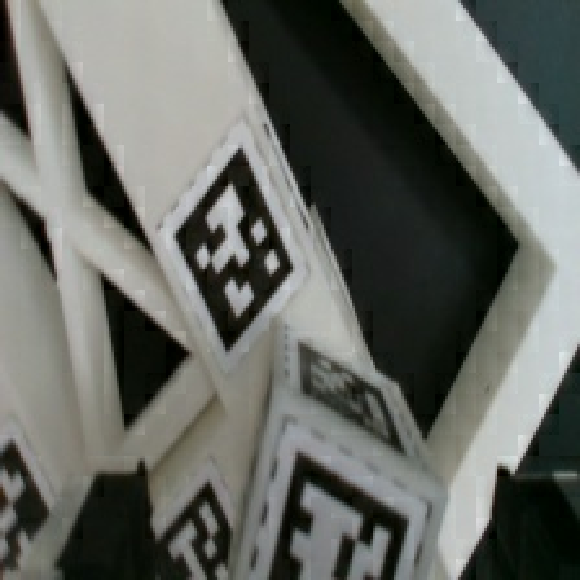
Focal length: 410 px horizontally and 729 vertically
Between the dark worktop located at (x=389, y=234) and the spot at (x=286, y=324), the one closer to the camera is the spot at (x=286, y=324).
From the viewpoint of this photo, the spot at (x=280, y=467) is 3 in away.
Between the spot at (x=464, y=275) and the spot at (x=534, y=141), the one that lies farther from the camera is the spot at (x=464, y=275).
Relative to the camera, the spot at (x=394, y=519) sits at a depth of 3 in.
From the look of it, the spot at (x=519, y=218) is 6 in from the camera.
